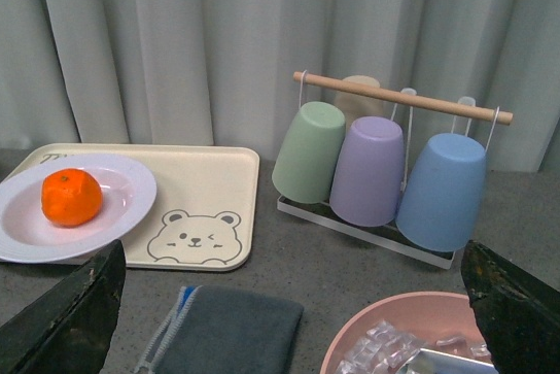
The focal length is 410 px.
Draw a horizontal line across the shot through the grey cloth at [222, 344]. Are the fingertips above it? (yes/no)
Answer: Yes.
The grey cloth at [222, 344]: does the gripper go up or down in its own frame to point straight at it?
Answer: down
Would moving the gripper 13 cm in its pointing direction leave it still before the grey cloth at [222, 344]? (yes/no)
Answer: Yes.
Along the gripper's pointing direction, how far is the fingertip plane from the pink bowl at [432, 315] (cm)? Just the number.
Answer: 14
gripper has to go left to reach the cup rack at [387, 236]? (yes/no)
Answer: No.
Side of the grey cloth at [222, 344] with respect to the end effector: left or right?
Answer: left
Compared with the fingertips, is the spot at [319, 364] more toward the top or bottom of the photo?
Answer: Bottom.
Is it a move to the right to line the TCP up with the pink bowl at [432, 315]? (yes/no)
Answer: Yes.
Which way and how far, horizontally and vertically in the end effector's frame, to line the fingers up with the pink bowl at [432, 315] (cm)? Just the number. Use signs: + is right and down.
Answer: 14, 20
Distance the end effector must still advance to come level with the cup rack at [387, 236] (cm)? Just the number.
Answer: 32
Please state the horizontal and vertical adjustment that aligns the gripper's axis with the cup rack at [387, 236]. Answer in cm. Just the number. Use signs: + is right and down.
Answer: 16, 27
